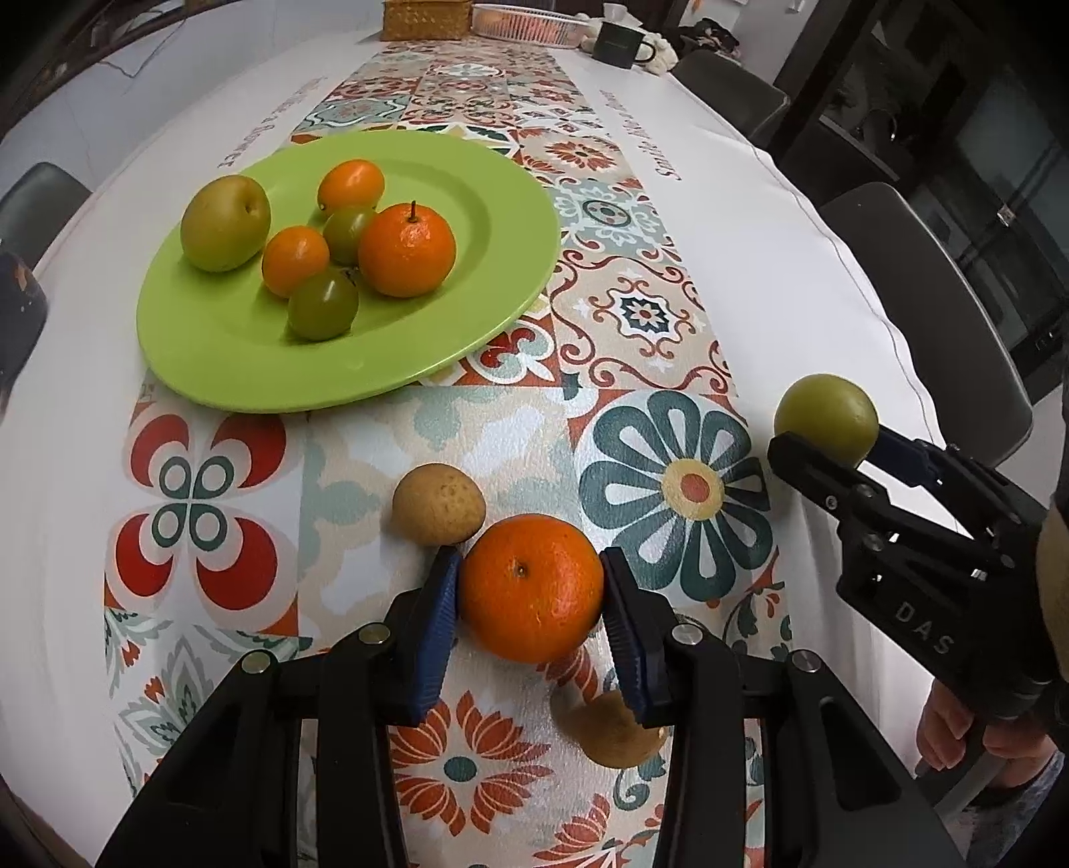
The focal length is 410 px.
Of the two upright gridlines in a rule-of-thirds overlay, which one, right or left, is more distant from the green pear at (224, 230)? right
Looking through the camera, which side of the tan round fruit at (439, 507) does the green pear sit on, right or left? left
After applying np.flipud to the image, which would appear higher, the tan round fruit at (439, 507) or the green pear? the tan round fruit
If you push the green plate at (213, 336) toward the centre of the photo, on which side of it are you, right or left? left
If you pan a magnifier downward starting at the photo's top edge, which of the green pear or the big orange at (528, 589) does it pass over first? the green pear
